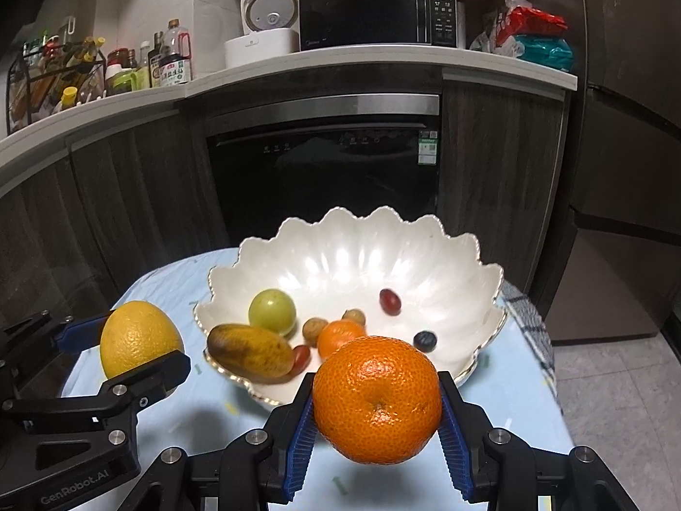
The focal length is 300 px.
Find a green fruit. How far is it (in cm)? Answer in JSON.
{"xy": [272, 311], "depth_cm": 26.3}
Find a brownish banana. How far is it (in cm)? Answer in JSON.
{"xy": [248, 352], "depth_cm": 20.0}
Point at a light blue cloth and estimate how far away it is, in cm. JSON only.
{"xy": [509, 404], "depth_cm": 22.4}
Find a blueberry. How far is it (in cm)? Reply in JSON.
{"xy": [425, 341], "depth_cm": 26.5}
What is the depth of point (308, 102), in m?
0.561
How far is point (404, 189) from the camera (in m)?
0.701
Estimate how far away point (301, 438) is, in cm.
8.1
